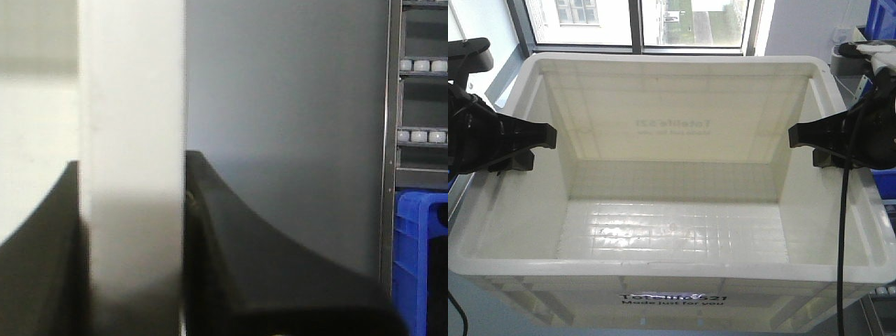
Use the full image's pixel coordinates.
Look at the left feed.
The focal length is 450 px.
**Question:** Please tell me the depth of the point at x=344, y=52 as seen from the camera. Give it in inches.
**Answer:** Roughly 38.4 in

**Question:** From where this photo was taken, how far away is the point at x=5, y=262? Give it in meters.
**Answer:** Roughly 0.069 m

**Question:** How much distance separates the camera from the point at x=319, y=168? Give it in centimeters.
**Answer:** Roughly 98.5 cm

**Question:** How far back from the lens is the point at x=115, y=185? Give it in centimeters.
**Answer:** Roughly 8.3 cm

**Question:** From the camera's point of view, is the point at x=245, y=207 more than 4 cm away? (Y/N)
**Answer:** Y

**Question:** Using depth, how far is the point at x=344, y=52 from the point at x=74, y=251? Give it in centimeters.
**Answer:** Roughly 97.8 cm

